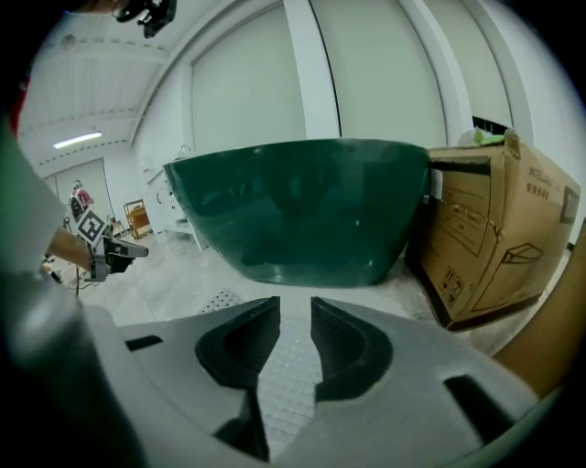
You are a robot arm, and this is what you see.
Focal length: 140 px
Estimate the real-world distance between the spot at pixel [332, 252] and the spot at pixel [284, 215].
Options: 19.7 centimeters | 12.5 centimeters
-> 19.7 centimeters
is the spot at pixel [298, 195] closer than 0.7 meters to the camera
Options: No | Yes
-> Yes
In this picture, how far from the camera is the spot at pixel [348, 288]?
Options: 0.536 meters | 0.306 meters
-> 0.536 meters
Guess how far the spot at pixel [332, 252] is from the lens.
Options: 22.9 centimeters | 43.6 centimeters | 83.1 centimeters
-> 43.6 centimeters
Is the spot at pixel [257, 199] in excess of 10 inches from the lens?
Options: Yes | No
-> Yes
